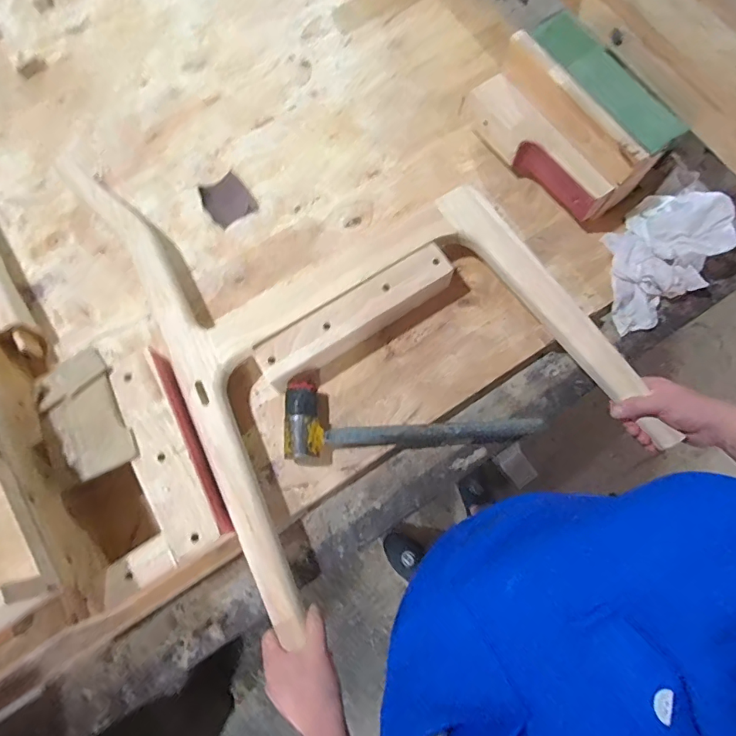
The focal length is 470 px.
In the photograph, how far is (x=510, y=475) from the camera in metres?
1.30

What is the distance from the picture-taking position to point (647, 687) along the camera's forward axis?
18.5cm

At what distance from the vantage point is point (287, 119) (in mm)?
755

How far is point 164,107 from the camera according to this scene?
769 millimetres

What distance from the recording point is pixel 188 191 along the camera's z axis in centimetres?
70.7

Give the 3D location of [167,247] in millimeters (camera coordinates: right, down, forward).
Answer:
(-299, -180, 695)

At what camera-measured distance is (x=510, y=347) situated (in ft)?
2.10

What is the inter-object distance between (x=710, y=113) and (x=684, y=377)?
95.9 centimetres

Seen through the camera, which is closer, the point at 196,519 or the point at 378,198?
the point at 196,519

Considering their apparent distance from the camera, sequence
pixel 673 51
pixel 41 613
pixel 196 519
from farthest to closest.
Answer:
pixel 673 51 > pixel 196 519 > pixel 41 613

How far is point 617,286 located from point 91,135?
845 mm

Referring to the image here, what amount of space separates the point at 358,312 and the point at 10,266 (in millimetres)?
535

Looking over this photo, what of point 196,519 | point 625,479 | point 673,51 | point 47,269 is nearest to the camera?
point 196,519

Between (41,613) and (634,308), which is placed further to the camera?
(634,308)

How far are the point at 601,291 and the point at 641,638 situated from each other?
55.1 centimetres

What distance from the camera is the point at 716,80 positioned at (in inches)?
22.37

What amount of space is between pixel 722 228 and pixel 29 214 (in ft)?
3.27

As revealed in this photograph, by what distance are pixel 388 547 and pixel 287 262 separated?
2.911ft

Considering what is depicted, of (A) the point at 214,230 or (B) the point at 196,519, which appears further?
(A) the point at 214,230

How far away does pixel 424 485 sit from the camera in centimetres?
61.7

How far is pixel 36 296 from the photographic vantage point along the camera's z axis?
2.225 ft

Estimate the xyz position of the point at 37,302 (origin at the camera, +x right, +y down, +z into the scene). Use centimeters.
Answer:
(-47.8, -9.5, 67.4)

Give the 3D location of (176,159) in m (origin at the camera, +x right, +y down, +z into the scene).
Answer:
(-0.299, -0.326, 0.728)
